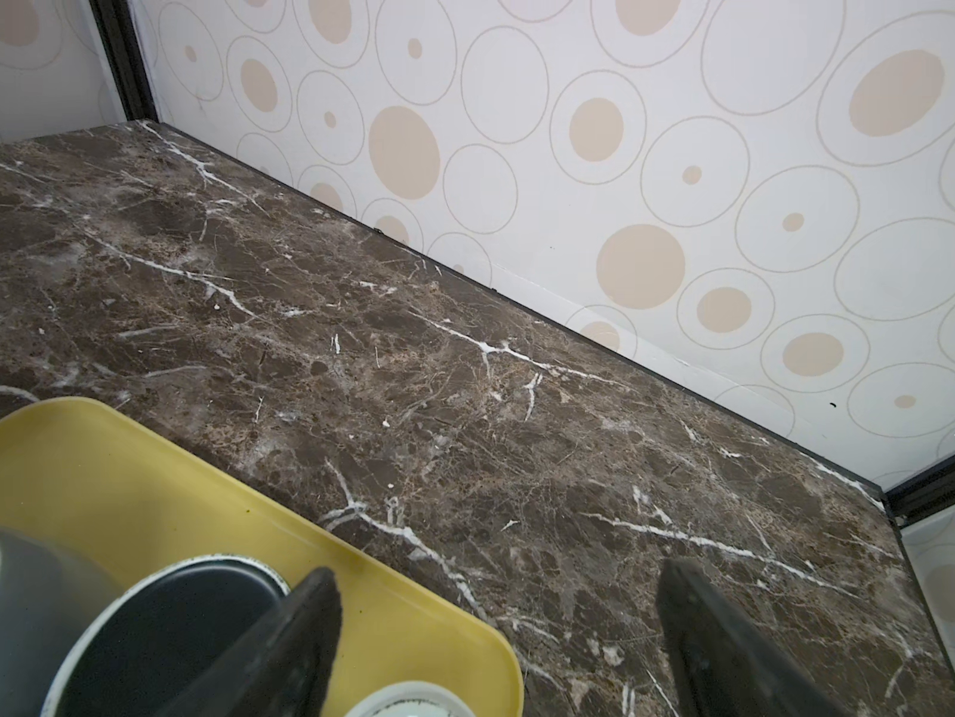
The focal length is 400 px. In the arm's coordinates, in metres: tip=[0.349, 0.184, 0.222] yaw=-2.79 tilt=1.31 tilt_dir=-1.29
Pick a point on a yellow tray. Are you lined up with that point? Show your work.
Yellow tray: at (65, 474)
Where the gripper would land if lowered vertically: (420, 698)
Gap right in the picture ≈ -0.240 m
Gap up in the picture ≈ 0.113 m
Picture right, in the arm's axes = (cos(yaw), sin(yaw)) = (cos(-2.79), sin(-2.79)) = (-0.939, -0.344)
Picture up, in the arm's axes = (-sin(yaw), cos(yaw)) = (0.344, -0.939)
Move = gap right × picture right + gap up × picture up = -0.240 × (-0.939, -0.344) + 0.113 × (0.344, -0.939) = (0.264, -0.024) m
Goal = tip + move = (0.349, 0.184) + (0.264, -0.024) = (0.613, 0.160) m
Distance to move = √(0.264² + (-0.024)²) = 0.265 m
Lined up (within 0.02 m)? 0.265 ≥ 0.02, so no
